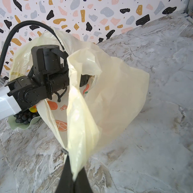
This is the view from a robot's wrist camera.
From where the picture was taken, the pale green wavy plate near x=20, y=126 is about 14.6 inches away.
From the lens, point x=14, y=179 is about 12.7 inches away.
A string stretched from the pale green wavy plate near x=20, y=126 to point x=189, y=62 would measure 23.5 inches.
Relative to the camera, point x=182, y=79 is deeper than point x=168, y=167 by 3.8 inches.
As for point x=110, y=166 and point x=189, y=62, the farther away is point x=189, y=62.
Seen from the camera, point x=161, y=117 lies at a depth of 12.7 inches.
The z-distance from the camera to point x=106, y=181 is 10.7 inches.
